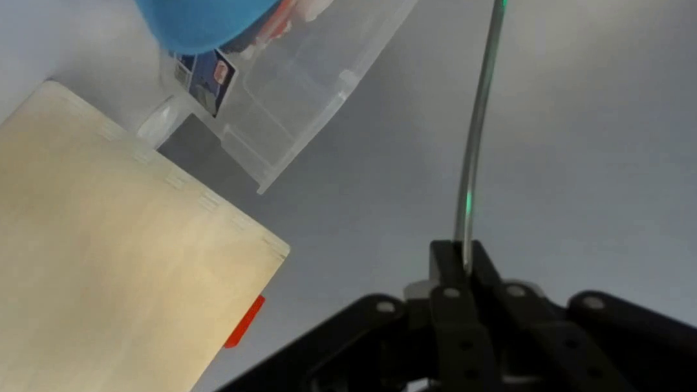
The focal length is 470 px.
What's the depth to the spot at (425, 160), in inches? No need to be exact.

25 inches or so.

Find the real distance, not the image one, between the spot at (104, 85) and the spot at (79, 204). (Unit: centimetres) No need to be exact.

I'd say 10 centimetres.

